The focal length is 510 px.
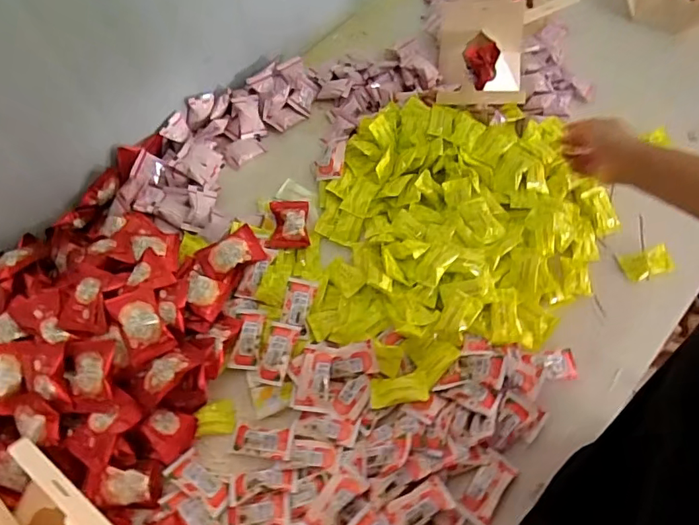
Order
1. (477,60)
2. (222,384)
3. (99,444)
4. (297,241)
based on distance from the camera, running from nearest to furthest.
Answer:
1. (99,444)
2. (222,384)
3. (297,241)
4. (477,60)

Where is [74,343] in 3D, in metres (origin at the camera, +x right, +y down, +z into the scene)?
(-0.310, 0.091, 0.576)

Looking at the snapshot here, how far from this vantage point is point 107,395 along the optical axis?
55.5 centimetres

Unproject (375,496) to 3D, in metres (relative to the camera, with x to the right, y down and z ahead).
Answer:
(0.027, 0.246, 0.536)

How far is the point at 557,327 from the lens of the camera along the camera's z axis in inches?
24.62

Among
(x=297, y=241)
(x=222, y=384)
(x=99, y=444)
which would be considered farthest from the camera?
(x=297, y=241)

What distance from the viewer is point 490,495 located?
542mm

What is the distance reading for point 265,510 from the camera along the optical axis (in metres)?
0.541

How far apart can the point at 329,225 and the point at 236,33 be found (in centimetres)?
57.1

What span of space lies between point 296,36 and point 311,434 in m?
0.913

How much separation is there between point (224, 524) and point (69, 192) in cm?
46.6

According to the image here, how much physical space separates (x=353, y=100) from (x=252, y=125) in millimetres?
161

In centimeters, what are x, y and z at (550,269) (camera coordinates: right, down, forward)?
(25.8, 0.9, 65.6)

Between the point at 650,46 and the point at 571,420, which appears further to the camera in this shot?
the point at 650,46

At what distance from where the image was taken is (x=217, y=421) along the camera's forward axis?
1.936 feet

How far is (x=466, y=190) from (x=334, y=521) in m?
0.432

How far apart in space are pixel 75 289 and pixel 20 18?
291mm

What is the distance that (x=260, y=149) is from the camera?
2.535 ft

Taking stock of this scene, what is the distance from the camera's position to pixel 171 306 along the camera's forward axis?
1.976 feet

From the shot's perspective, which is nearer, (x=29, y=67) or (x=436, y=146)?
(x=29, y=67)

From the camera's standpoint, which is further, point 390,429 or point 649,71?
point 649,71

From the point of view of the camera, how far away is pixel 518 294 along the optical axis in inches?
24.56

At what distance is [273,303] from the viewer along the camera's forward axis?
649 mm
